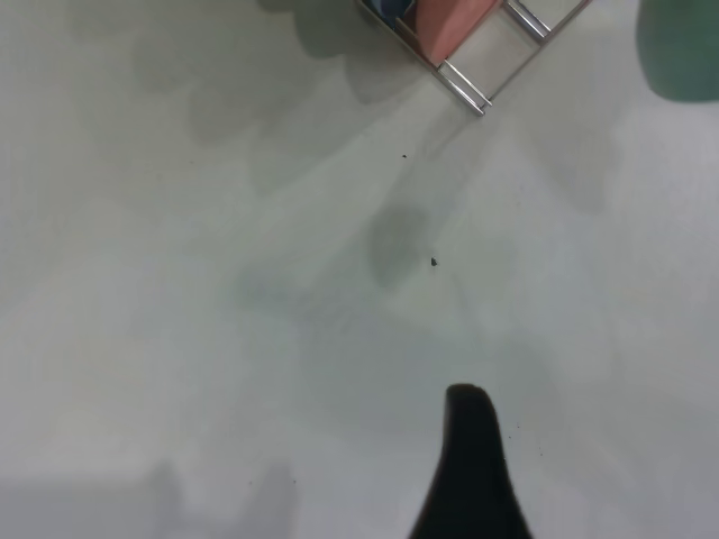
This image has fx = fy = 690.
Report the depth value at the spot at (132, 81). Round it.
Answer: About 0.35m.
I want to know how far the spot at (233, 506) is from the camera. Round it.
Answer: About 0.31m.
When you look at this picture and think about how far things are from the camera, which would you say is nearer, the spot at (187, 71) or the spot at (26, 425)?
Answer: The spot at (26, 425).
distance from camera to the spot at (165, 291)? Round it.
Answer: About 0.33m.
